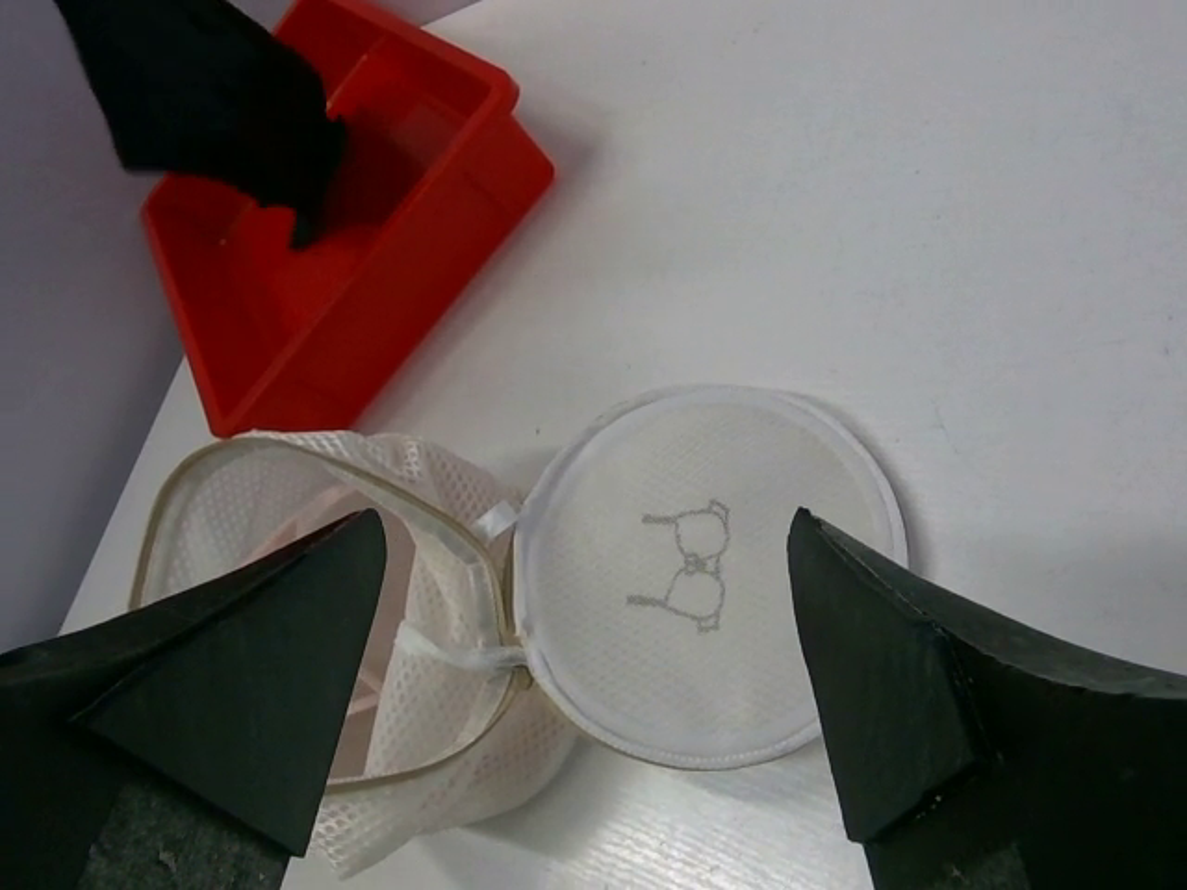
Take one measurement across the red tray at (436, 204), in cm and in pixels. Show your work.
Physical size ≈ 29.0 cm
Opposite edges: (198, 391), (457, 47)
Size in pixels = sqrt((457 - 198)^2 + (391 - 47)^2) = 431 px
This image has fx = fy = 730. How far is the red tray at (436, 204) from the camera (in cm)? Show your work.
Distance from the camera = focal length * physical size / size in pixels = 730 * 29.0 / 431 = 49.1 cm
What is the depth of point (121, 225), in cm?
71.6
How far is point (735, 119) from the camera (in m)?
0.42
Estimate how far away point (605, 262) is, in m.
0.44
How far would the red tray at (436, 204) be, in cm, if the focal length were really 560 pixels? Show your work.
Distance from the camera = focal length * physical size / size in pixels = 560 * 29.0 / 431 = 37.7 cm
